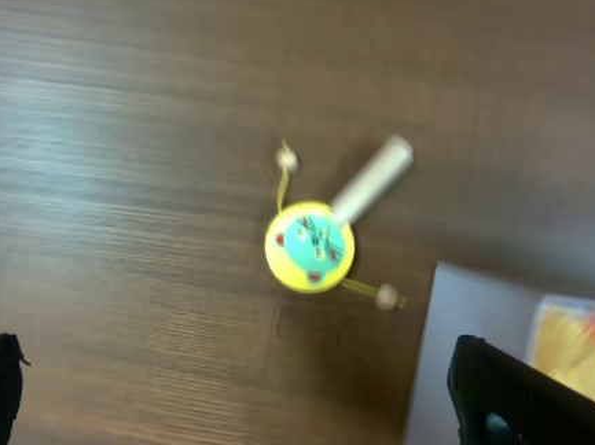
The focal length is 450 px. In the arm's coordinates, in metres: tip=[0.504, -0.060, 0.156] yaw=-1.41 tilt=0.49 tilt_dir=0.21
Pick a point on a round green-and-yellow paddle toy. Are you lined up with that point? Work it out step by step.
Round green-and-yellow paddle toy: pixel (309, 236)
Where the gripper would land: (243, 265)
Offset right in the picture: about 0.037 m
Offset up in the picture: about 0.018 m
Picture right, in the arm's axes = (cos(yaw), sin(yaw)) = (cos(-1.41), sin(-1.41)) = (0.160, -0.987)
Picture up, in the arm's axes = (-sin(yaw), cos(yaw)) = (0.987, 0.160)
Move = offset right * picture right + offset up * picture up = 0.037 * (0.160, -0.987) + 0.018 * (0.987, 0.160) = (0.024, -0.034) m
New position = tip + move = (0.504, -0.060) + (0.024, -0.034) = (0.528, -0.094) m
Length of the move = sqrt(0.024^2 + (-0.034)^2) = 0.042 m
Lined up (within 0.02 m)? 0.042 >= 0.02, so no
